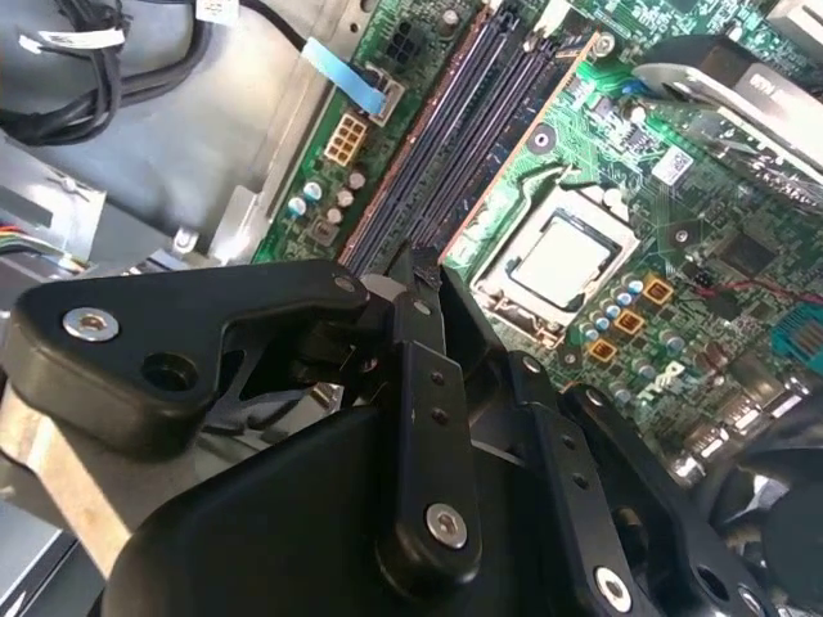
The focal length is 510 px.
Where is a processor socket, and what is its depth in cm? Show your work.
Pixel: (567, 244)
Edges: (505, 322), (601, 203)
Size in pixels = √((601 − 505)² + (322 − 203)²) = 153 px
True size ≈ 6.8 cm
Depth = focal length × true size / size in pixels = 510 × 6.8 / 153 = 22.7 cm
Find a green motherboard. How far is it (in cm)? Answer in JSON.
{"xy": [724, 262], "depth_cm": 22.3}
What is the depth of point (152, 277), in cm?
8.3
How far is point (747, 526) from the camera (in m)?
0.190
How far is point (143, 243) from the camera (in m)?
0.230
